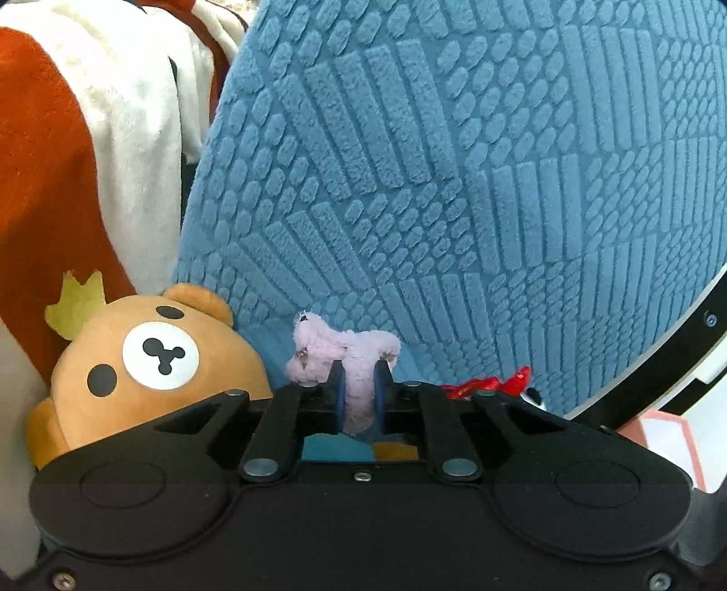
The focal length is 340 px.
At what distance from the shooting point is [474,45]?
107 millimetres

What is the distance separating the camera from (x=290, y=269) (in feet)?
0.604

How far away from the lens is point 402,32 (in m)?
0.105

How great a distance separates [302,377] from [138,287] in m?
0.142

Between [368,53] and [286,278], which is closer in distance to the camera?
[368,53]

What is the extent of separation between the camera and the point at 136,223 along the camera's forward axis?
17.4 cm

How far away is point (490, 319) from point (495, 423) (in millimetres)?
151

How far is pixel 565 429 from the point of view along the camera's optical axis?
0.067 meters

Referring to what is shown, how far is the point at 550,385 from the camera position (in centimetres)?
26.3

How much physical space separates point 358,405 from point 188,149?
21.2 centimetres

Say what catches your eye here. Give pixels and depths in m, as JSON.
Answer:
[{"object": "pink plush toy", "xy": [346, 350], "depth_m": 0.141}, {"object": "brown bear", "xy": [150, 359], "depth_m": 0.122}, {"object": "blue cushion", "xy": [455, 181], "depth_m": 0.151}]

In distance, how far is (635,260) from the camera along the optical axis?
0.174m

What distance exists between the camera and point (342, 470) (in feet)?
0.198

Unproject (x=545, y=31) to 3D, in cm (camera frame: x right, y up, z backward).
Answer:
(7.9, 11.0, -10.1)

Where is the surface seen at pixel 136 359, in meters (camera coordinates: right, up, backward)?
(-0.096, -0.032, -0.118)

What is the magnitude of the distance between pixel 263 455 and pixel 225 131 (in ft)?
0.420

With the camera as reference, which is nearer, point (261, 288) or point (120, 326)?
point (120, 326)
